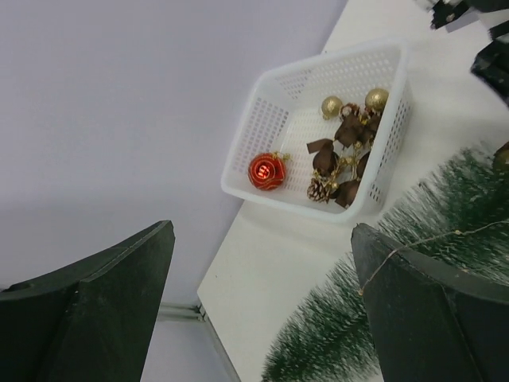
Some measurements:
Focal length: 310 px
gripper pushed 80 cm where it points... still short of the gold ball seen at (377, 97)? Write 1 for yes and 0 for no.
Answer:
0
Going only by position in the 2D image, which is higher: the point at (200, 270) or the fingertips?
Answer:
The fingertips
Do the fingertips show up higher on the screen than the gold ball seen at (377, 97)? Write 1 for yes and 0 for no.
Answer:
0
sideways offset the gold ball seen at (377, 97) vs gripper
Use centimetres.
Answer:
Right 18.1 cm
